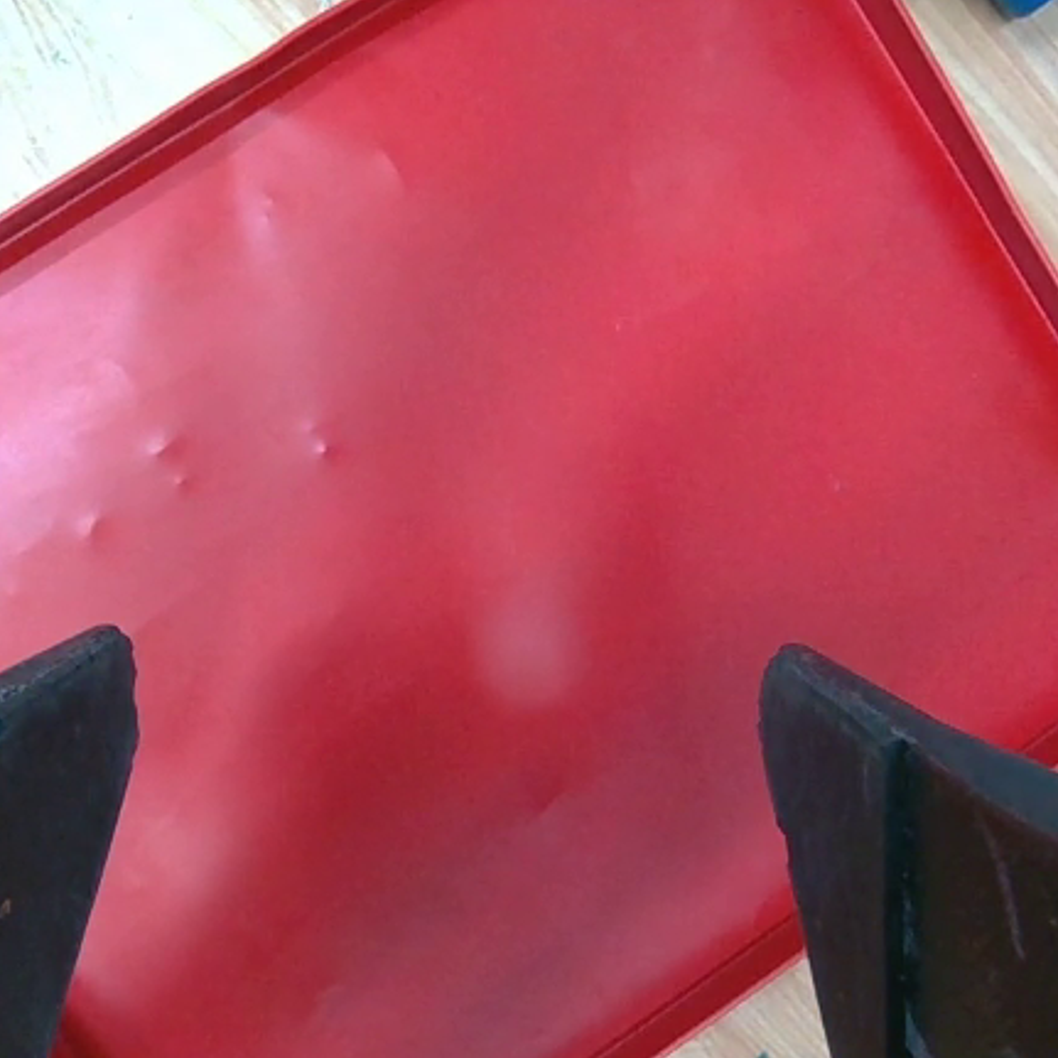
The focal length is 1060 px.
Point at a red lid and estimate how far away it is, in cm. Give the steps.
Location: (524, 376)
Edge pixels: (176, 111), (726, 1004)
Span in the image = sqrt((726 - 176)^2 + (1004 - 111)^2) = 1049 px
Real span ≈ 20.4 cm
Distance = focal length * real span / span in the image = 1060 * 20.4 / 1049 = 20.6 cm
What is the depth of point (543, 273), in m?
0.207
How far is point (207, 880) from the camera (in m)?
0.203
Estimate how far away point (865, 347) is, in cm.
21.4
